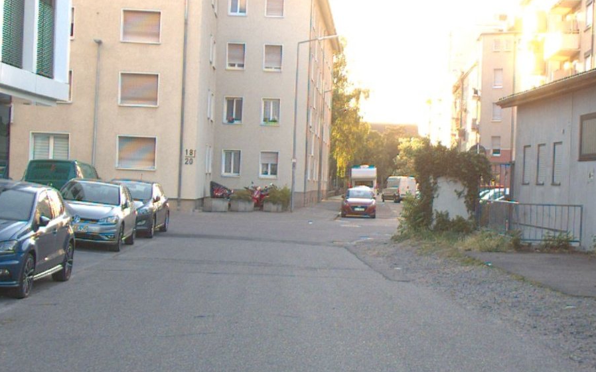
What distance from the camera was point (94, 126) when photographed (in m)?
48.9

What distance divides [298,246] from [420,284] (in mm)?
10908

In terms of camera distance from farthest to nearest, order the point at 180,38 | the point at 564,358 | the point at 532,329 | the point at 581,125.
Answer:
the point at 180,38 > the point at 581,125 > the point at 532,329 > the point at 564,358

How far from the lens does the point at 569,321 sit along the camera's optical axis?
12423 mm

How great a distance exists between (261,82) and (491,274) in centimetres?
4787

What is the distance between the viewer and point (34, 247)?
1446cm

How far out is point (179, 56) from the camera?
49.0 metres

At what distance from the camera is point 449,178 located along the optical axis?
31291 millimetres

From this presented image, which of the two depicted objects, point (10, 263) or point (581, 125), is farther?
point (581, 125)

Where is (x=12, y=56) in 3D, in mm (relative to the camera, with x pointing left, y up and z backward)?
(7159, 3112, -27141)

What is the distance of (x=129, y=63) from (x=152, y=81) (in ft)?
4.24

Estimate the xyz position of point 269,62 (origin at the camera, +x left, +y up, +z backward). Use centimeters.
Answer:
(175, 723, -6581)

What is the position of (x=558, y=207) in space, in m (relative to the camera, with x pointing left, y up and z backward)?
(-6.55, -0.51, -26.75)

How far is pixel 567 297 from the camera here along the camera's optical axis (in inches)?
583

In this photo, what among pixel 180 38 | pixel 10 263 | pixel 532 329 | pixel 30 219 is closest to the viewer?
pixel 532 329

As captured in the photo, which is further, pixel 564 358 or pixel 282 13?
pixel 282 13

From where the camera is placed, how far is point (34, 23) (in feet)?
92.1

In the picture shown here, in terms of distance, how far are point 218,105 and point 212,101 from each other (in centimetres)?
597

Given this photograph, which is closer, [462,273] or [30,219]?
[30,219]

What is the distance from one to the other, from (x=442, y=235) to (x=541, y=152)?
11.3 ft

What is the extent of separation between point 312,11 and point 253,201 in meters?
21.6

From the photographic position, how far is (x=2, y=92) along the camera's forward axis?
2651 cm

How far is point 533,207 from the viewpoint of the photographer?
29.0 m
